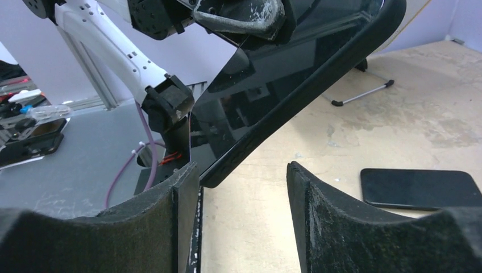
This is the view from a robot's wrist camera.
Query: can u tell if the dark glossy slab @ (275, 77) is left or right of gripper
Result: right
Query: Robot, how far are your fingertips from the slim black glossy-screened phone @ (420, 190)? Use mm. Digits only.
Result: 325
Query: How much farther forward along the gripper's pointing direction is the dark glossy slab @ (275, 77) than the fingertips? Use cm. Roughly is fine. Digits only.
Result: 2
